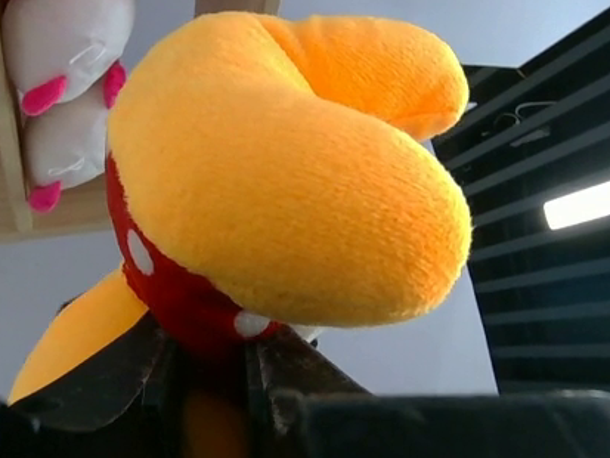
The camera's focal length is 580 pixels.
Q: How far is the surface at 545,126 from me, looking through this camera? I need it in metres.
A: 2.546
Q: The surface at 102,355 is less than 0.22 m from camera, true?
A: yes
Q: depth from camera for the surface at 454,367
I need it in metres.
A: 1.023
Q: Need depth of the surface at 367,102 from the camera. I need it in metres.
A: 0.093
